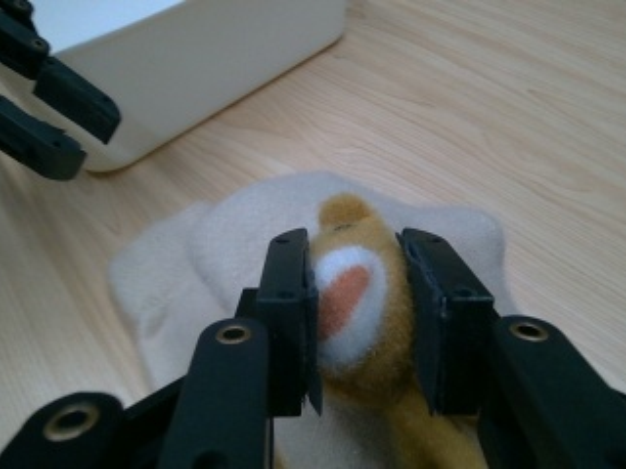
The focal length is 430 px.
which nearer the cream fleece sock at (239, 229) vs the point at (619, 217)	the cream fleece sock at (239, 229)
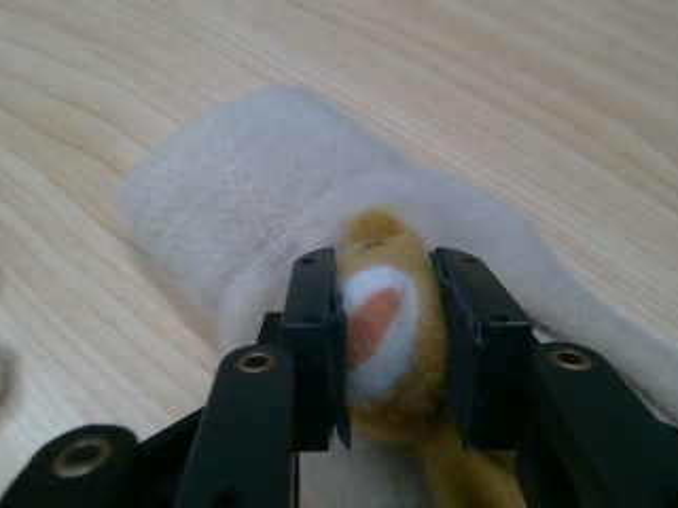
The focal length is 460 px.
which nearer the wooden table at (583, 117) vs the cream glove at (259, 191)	the cream glove
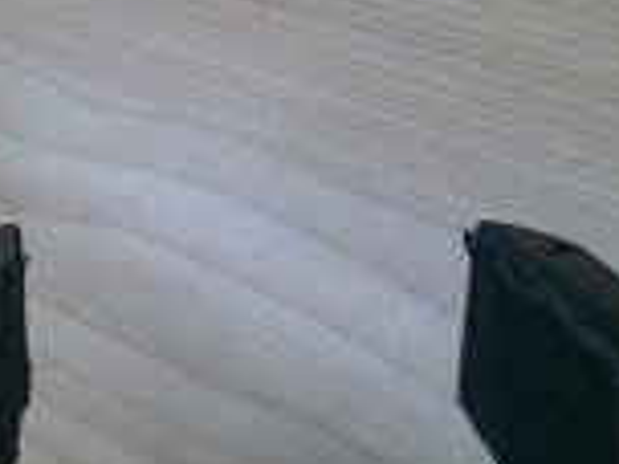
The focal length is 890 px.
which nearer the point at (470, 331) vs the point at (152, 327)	the point at (470, 331)
